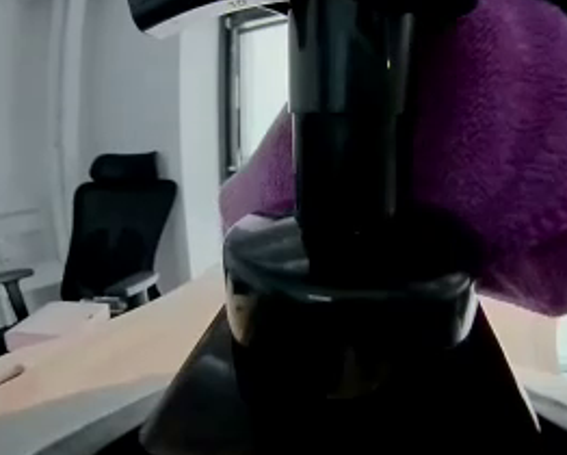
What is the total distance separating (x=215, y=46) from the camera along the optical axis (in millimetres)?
1441

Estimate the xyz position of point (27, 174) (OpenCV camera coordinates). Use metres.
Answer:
(-1.470, -0.280, 1.650)

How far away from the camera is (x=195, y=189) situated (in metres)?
1.480

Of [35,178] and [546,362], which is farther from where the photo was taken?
[35,178]

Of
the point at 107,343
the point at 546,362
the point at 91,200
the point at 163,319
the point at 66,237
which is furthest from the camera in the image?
the point at 66,237

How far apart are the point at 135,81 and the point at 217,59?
1.338ft

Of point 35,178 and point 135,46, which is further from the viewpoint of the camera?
point 35,178

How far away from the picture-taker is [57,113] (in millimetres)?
1471

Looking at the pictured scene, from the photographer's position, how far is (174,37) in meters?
1.286

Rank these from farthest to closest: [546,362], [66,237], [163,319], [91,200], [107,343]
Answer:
[66,237] > [91,200] > [163,319] > [107,343] > [546,362]

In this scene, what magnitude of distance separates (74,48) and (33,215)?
37.48 inches

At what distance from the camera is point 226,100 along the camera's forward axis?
5.017 ft

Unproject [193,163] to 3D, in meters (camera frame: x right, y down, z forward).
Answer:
(-0.407, -0.283, 1.451)

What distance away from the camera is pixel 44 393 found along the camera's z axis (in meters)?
0.362

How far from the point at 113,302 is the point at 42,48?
1576 mm

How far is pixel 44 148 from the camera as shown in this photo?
1720mm

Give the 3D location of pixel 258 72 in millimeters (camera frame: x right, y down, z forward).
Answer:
(-133, -746, 1495)

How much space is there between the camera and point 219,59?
1477mm

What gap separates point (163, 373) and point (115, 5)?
1.813m

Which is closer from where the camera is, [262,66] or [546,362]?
[546,362]

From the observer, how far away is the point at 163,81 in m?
1.360

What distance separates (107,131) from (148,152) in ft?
1.162

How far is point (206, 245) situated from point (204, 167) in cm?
36.8
